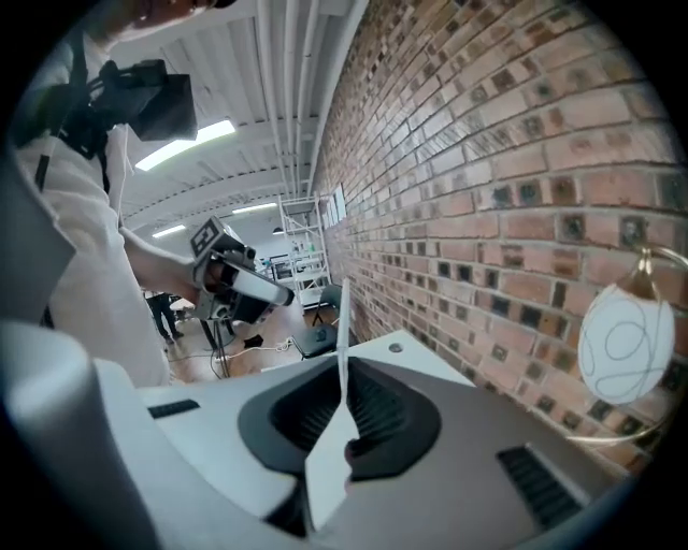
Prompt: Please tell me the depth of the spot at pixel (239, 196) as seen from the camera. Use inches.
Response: ~149.0in

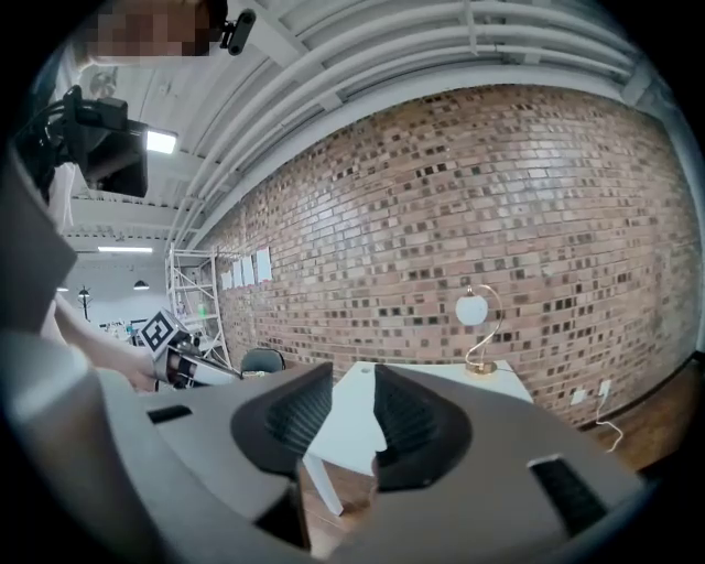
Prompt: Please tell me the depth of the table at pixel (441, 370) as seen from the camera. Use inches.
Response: ~27.3in

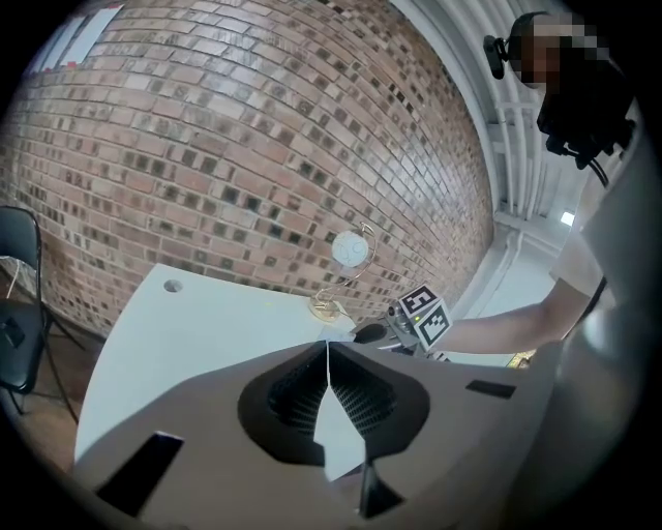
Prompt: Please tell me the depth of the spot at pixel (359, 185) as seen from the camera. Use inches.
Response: ~23.5in

